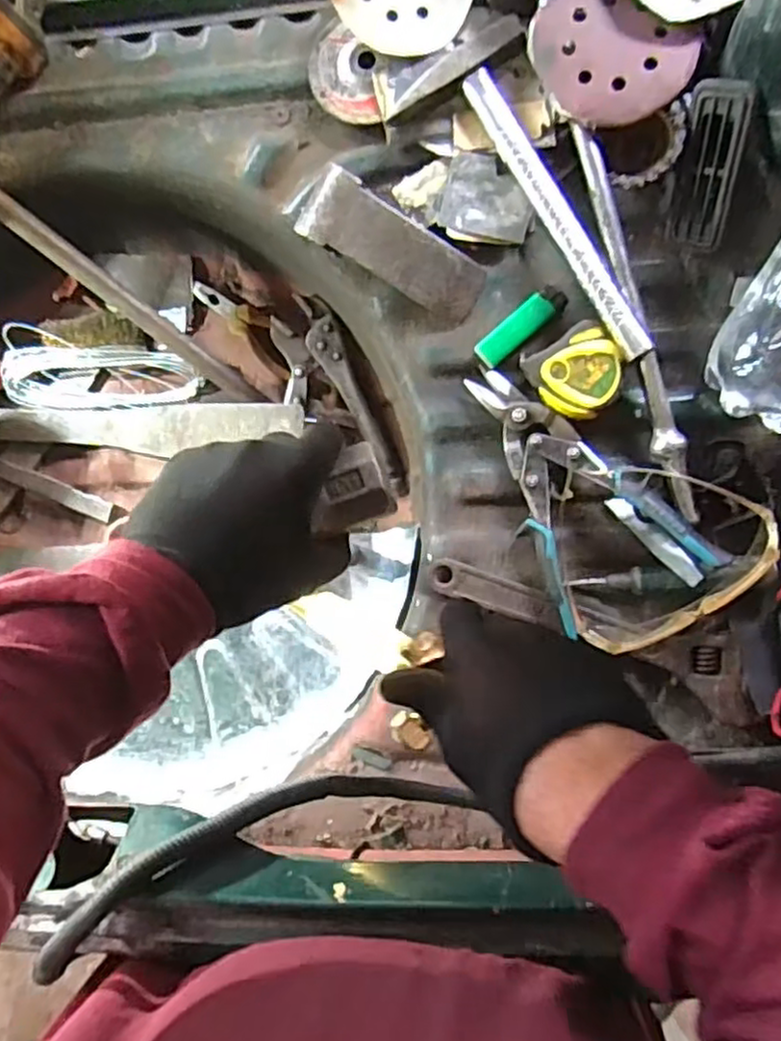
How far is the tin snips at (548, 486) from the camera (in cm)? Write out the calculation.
Edge pixels: (480, 379), (585, 637)
Actual size ≈ 21.6 cm
Size in the image = √((585 - 480)² + (637 - 379)²) = 279 px
Focal length ≈ 700 px
Distance from the camera = focal length × actual size / size in the image = 700 × 21.6 / 279 = 54.2 cm
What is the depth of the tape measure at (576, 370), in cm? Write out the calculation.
Edge pixels: (539, 399), (619, 350)
Actual size ≈ 7.2 cm
Size in the image = √((619 - 539)² + (399 - 350)²) = 94 px
Distance from the camera = focal length × actual size / size in the image = 700 × 7.2 / 94 = 53.6 cm
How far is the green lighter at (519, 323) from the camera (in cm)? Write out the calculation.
Edge pixels: (479, 363), (559, 291)
Actual size ≈ 8.7 cm
Size in the image = √((559 - 479)² + (363 - 291)²) = 108 px
Distance from the camera = focal length × actual size / size in the image = 700 × 8.7 / 108 = 56.4 cm
